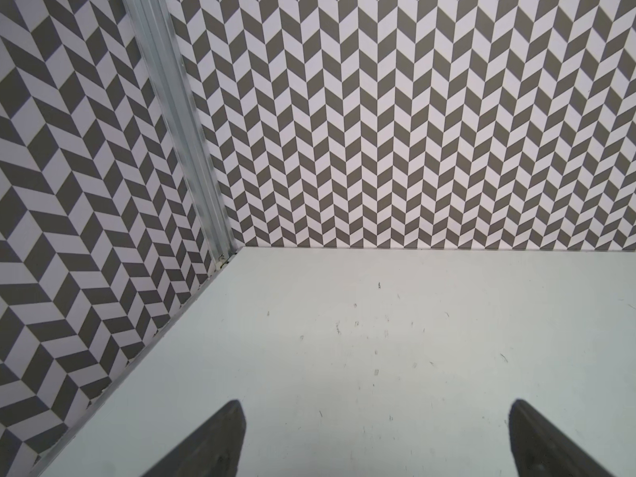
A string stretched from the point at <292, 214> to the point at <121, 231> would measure 8.8 in.
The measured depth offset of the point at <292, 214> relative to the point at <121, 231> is 4.5 in.
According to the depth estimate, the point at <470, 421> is 7.4 in from the camera.
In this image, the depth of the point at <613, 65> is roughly 11.9 in.
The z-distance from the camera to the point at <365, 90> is 15.3 in.
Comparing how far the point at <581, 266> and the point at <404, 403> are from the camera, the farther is the point at <581, 266>.
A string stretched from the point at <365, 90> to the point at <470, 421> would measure 15.5 in.
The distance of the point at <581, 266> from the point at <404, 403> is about 13.9 in.
